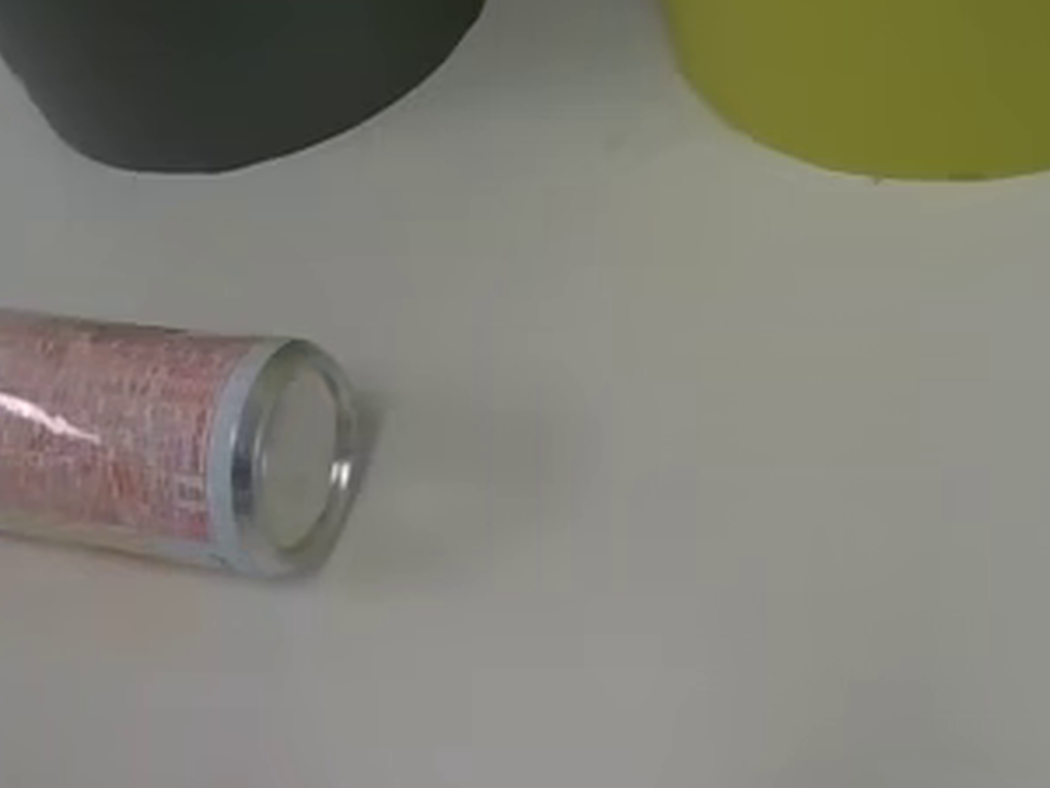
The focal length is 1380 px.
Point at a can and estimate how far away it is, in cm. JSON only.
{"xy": [71, 432], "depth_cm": 29.4}
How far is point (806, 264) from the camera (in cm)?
33.6
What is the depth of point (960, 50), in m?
0.308
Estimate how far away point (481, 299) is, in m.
0.355
